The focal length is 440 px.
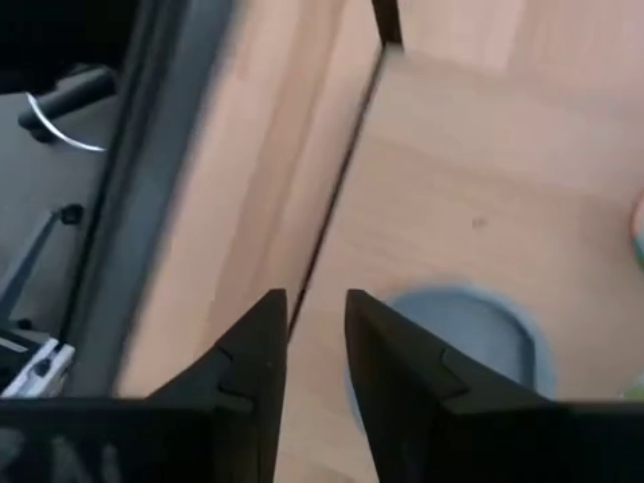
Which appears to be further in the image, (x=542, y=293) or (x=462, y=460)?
(x=542, y=293)

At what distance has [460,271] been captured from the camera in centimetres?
19.5

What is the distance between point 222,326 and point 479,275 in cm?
14.3

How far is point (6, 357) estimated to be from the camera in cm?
39.7

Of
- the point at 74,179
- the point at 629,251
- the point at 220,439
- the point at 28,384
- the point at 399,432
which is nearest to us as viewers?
the point at 220,439

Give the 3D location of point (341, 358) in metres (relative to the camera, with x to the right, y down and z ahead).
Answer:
(0.008, 0.053, 0.199)

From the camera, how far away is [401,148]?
199 millimetres

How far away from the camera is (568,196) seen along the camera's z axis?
194 millimetres

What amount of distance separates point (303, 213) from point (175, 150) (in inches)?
3.49

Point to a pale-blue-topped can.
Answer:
(460, 341)

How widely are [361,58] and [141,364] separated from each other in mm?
222

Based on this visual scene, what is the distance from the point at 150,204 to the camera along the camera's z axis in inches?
10.19

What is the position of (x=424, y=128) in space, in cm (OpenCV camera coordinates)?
(4.5, -5.0, 19.8)

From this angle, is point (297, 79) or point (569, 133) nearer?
point (569, 133)

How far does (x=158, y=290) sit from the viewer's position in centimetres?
25.8

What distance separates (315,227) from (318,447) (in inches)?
4.39

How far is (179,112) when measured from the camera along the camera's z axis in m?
0.257

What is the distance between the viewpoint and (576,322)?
0.192 metres
